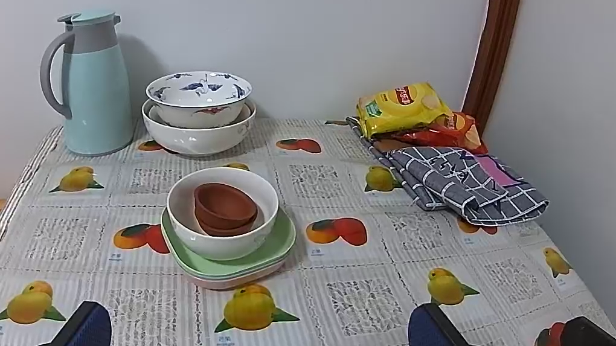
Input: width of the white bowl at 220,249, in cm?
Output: approx. 11.8 cm
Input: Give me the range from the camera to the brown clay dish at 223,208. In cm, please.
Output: approx. 42.7 cm
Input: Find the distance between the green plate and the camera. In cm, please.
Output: approx. 41.7 cm
